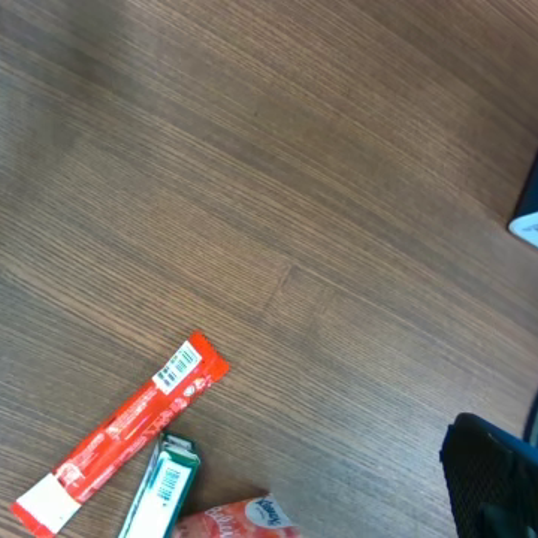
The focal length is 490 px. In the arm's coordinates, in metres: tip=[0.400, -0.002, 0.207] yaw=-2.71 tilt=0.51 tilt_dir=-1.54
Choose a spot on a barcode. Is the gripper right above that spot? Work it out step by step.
Barcode: at (186, 357)
Where the gripper would land: (129, 327)
Error right in the picture ≈ 0.036 m
Error up in the picture ≈ -0.020 m
Picture right, in the arm's axes = (cos(yaw), sin(yaw)) = (cos(-2.71), sin(-2.71)) = (-0.908, -0.418)
Picture up, in the arm's axes = (-sin(yaw), cos(yaw)) = (0.418, -0.908)
Move = error right * picture right + error up * picture up = 0.036 * (-0.908, -0.418) + (-0.020) * (0.418, -0.908) = (-0.041, 0.003) m
New position = tip + move = (0.400, -0.002) + (-0.041, 0.003) = (0.359, 0.001) m
Length of the move = sqrt((-0.041)^2 + 0.003^2) = 0.041 m
Lined up (within 0.02 m)? 0.041 >= 0.02, so no
